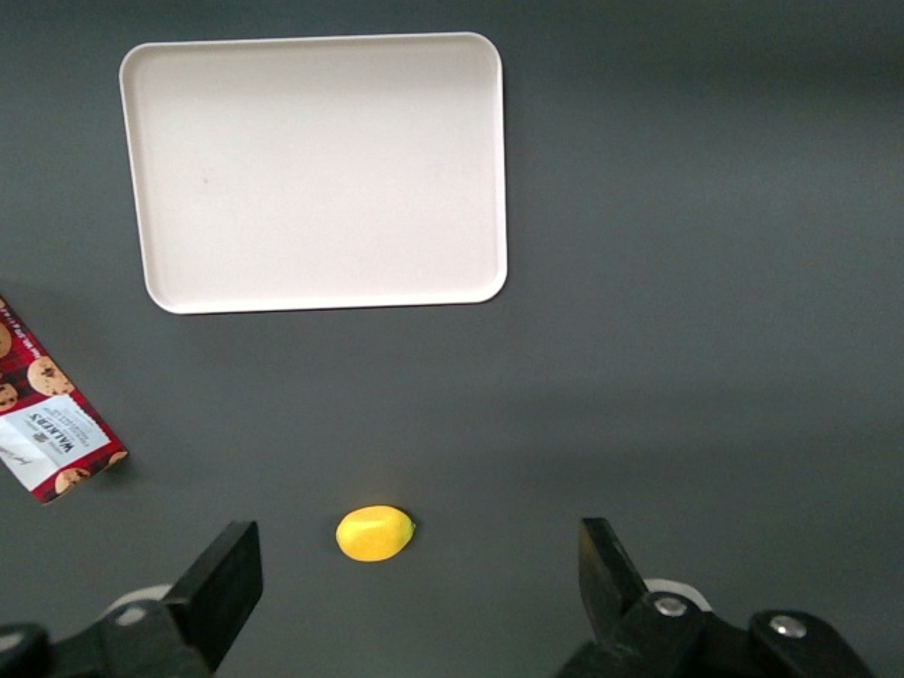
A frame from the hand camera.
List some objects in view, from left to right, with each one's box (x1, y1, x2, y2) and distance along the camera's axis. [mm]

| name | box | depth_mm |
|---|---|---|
| red cookie box | [0, 298, 127, 503] | 546 |
| white rectangular tray | [120, 32, 507, 314] | 561 |
| yellow lemon | [336, 506, 415, 562] | 589 |

